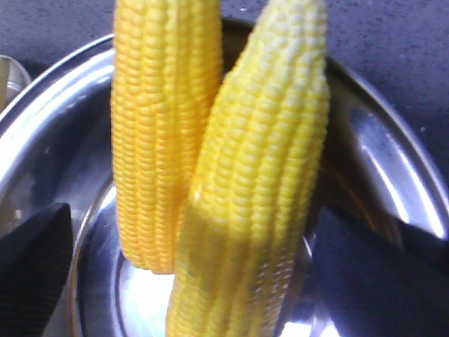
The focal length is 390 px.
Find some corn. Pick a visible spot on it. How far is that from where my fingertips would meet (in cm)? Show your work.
Where the fingertips would meet: pixel (197, 234), depth ≈ 12.0 cm
Corn: pixel (254, 181), depth ≈ 14.2 cm
Ahead = object depth − fingertip depth = 14.2 − 12.0 = 2.2 cm
Right of the fingertips ≈ 2.0 cm
Down from the fingertips ≈ -1.4 cm
Straight-line distance = √(ahead² + right² + down²) = √(2.2² + 2.0² + (-1.4)²) = 3.3 cm
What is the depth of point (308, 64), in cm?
13.0
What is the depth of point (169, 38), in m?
0.146
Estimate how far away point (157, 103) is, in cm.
15.9
